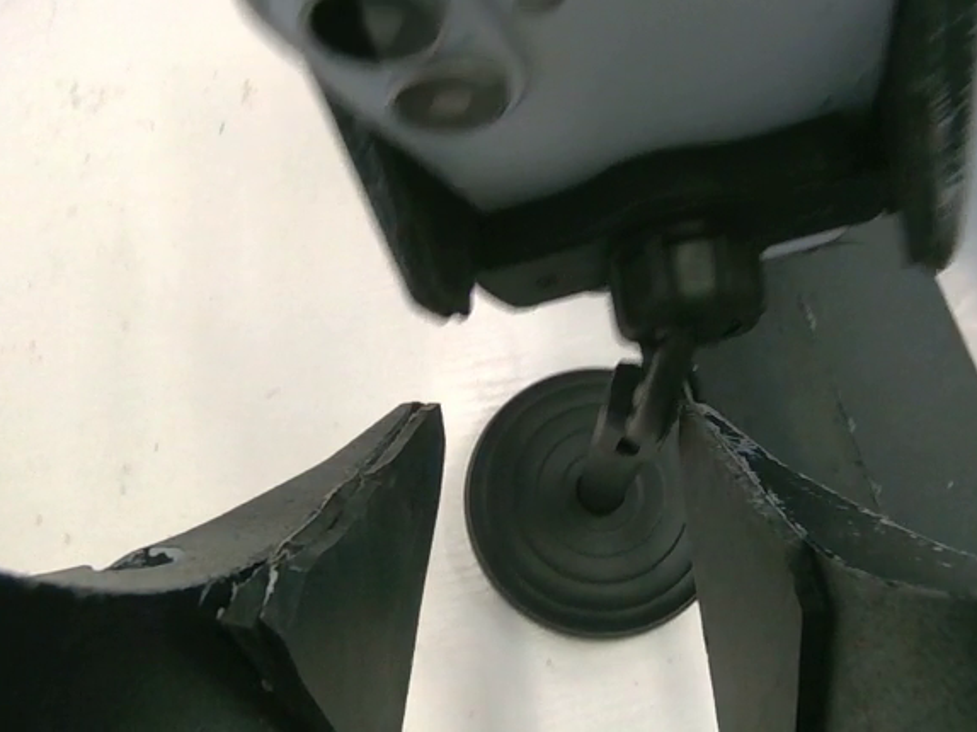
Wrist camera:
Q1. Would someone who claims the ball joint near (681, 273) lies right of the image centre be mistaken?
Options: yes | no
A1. no

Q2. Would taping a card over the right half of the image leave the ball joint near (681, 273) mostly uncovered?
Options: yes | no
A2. no

